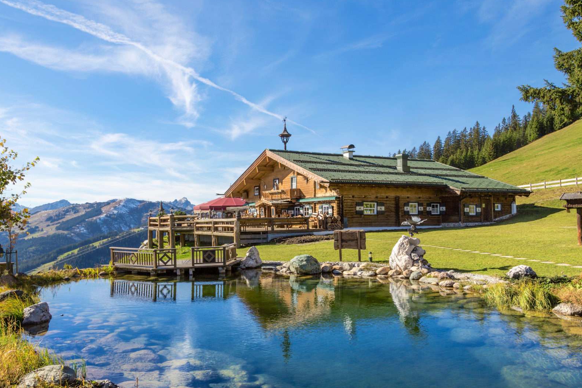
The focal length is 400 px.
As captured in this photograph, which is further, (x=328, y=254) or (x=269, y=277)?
(x=328, y=254)

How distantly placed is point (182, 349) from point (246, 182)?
37.4 m

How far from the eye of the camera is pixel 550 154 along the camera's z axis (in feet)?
249

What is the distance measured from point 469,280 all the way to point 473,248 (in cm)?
736

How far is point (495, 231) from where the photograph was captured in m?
29.8

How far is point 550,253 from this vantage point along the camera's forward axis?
706 inches

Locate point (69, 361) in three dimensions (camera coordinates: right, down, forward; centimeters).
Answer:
(-467, 353, 826)

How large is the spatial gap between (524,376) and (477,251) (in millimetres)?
13816

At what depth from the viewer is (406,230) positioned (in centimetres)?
3412

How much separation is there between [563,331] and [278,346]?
6807 millimetres

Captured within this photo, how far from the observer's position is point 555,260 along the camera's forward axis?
52.6ft

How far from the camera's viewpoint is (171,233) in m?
27.9

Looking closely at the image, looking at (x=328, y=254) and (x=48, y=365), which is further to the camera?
(x=328, y=254)

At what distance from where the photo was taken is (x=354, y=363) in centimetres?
834

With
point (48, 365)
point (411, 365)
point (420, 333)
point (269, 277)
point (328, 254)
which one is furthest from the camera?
point (328, 254)

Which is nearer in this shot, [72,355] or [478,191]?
[72,355]

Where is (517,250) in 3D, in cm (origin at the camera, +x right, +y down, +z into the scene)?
(1062, 268, 1925)

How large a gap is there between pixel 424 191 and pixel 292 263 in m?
23.8

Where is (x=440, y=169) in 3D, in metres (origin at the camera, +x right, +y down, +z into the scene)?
(17.22, -2.83, 47.36)

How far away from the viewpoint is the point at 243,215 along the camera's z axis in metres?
47.3

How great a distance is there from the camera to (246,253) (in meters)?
25.5

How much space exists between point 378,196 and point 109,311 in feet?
90.1

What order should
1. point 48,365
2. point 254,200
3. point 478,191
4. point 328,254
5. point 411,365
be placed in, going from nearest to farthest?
point 48,365 → point 411,365 → point 328,254 → point 478,191 → point 254,200
